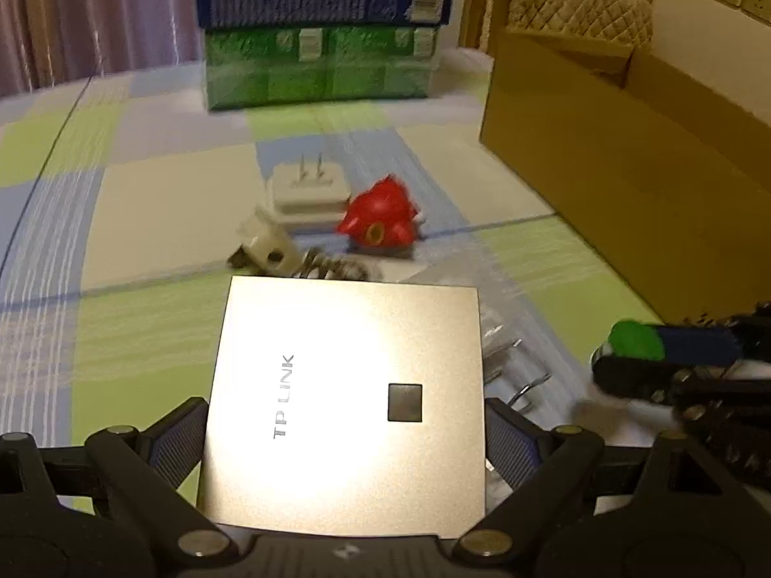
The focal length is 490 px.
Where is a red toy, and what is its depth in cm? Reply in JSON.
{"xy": [377, 219], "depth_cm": 31.3}
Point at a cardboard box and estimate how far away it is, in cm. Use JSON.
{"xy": [708, 210], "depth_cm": 24.2}
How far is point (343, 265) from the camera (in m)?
0.281
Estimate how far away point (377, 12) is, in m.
0.462
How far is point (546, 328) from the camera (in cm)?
29.6
